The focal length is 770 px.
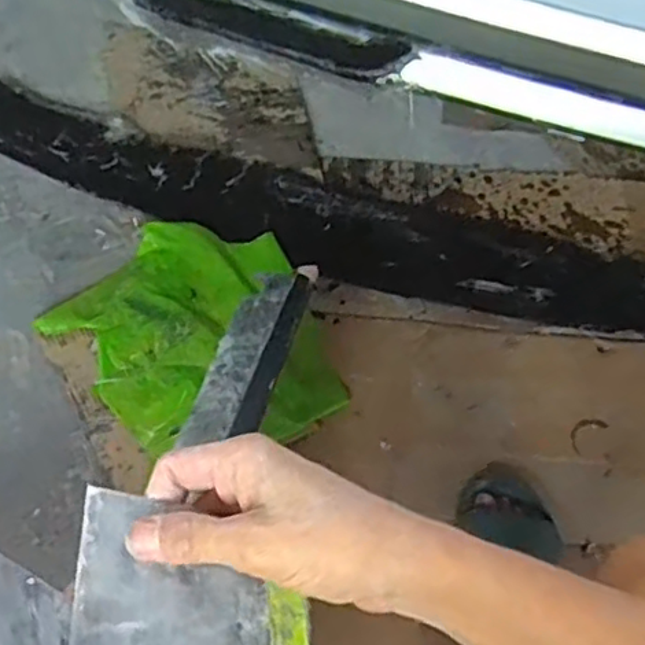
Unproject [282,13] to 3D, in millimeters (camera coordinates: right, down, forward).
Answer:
(-39, -293, 749)

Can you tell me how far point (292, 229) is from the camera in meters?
1.17

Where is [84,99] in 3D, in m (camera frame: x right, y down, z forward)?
(-0.404, -0.377, 1.326)

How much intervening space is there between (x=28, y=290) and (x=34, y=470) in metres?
0.29

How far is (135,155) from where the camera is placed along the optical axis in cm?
120.5

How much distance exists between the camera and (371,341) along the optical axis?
3.480ft

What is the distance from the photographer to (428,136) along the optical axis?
4.156ft

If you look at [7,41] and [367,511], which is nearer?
[367,511]

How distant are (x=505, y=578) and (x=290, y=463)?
0.10m

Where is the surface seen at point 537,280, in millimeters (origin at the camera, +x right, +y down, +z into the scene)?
(309, -59, 1124)

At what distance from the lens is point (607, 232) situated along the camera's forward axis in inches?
48.17

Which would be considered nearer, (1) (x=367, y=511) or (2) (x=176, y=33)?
(1) (x=367, y=511)

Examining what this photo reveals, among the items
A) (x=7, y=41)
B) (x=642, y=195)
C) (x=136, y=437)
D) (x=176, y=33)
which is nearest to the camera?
(x=176, y=33)

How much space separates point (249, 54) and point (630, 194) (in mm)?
768

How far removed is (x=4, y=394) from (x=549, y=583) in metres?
0.82

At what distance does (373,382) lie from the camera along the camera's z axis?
102.5cm

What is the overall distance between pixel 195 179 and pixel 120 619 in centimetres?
93.3

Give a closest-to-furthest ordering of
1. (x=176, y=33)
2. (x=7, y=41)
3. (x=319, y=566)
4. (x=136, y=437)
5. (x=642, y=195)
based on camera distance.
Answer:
(x=319, y=566) → (x=176, y=33) → (x=136, y=437) → (x=642, y=195) → (x=7, y=41)

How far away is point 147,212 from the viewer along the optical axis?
1136mm

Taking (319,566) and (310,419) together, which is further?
(310,419)

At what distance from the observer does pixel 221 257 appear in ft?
3.54

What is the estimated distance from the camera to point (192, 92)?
133.4cm

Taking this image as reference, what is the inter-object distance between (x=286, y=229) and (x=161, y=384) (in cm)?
33.0
